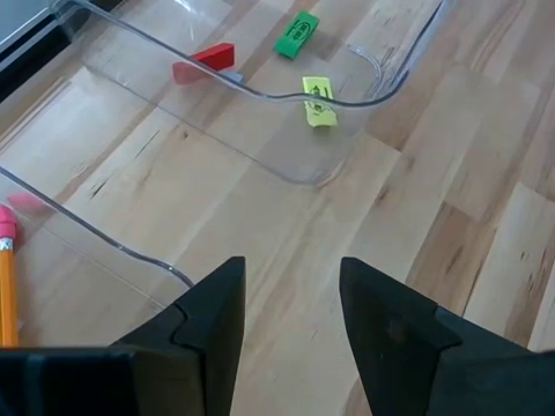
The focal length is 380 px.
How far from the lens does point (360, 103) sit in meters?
0.30

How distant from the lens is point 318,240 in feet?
0.86

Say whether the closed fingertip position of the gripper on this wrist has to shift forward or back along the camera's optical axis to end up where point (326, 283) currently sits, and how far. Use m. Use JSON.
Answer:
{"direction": "forward", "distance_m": 0.141}

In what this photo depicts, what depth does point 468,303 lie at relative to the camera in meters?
0.26

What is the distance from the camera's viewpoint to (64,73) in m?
0.29

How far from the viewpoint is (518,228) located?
0.28 meters

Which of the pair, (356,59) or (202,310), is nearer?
(202,310)

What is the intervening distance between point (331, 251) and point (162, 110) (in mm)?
167

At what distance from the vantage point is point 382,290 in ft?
0.27

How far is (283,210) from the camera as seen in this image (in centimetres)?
26.8

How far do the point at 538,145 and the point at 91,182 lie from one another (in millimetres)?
353

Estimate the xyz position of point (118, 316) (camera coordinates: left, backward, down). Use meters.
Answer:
(0.099, -0.228, 0.067)

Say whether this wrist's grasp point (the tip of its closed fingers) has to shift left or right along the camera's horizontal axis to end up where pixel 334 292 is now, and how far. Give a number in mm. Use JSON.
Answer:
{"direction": "right", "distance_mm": 31}

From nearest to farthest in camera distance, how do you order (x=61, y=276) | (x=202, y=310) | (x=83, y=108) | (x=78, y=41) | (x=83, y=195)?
(x=202, y=310) → (x=61, y=276) → (x=83, y=195) → (x=83, y=108) → (x=78, y=41)

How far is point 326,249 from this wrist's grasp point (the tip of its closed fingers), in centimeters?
15.3

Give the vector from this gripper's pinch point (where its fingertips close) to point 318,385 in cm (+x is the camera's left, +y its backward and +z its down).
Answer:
(-1.8, -11.6, 8.8)

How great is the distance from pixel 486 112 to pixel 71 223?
1.109ft

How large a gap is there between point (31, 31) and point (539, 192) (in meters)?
0.42

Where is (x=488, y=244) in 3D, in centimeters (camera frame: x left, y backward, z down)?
(-15.3, -27.5, 2.7)

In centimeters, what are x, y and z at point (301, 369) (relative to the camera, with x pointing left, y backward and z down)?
(-1.4, -22.9, 9.9)

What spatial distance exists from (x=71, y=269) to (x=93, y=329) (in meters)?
0.04

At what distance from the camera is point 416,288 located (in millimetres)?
257

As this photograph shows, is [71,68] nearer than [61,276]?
No

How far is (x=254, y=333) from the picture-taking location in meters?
0.23

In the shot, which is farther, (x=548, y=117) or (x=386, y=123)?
(x=548, y=117)

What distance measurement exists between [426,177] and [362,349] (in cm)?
23.0

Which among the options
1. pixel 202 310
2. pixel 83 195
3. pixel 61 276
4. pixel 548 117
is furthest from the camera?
pixel 548 117
